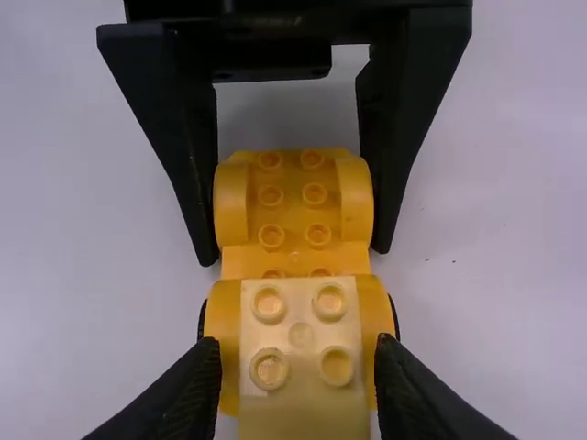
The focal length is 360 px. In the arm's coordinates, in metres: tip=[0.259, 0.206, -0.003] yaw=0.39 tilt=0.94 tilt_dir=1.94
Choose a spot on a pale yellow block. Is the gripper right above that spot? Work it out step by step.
Pale yellow block: pixel (302, 335)
Where the gripper would land: (297, 355)
Offset right in the picture ≈ 0.001 m
Offset up in the picture ≈ 0.005 m
Picture right, in the arm's axes = (cos(yaw), sin(yaw)) = (cos(0.39), sin(0.39)) = (0.925, 0.380)
Picture up, in the arm's axes = (-sin(yaw), cos(yaw)) = (-0.380, 0.925)
Move = offset right · picture right + offset up · picture up = 0.001 · (0.925, 0.380) + 0.005 · (-0.380, 0.925) = (-0.001, 0.005) m
New position = tip + move = (0.259, 0.206) + (-0.001, 0.005) = (0.258, 0.211) m
Length of the move = √((-0.001)² + 0.005²) = 0.005 m
Lined up (within 0.02 m)? 0.005 < 0.02, so yes
